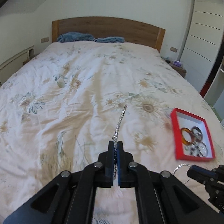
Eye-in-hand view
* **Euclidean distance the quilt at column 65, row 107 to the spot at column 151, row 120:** 32 centimetres
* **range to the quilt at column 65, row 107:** 36 centimetres
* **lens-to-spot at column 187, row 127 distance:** 36 centimetres
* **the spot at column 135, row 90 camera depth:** 49 centimetres
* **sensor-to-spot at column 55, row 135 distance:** 27 centimetres
